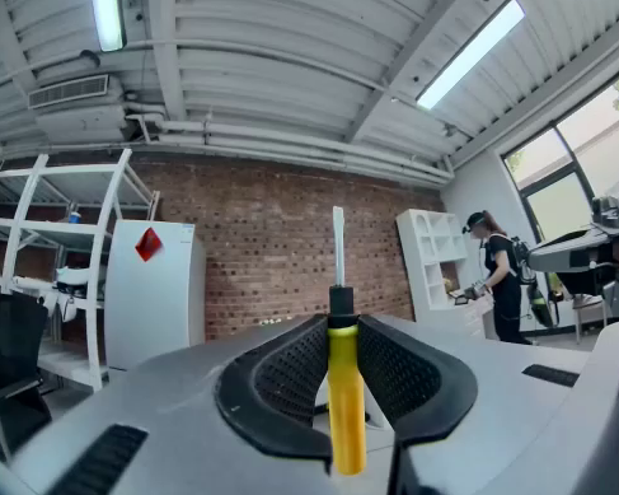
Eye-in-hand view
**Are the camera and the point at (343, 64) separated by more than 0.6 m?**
yes

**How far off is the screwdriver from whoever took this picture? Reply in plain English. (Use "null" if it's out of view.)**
Along the camera's viewing axis, the screwdriver is 0.10 m out.

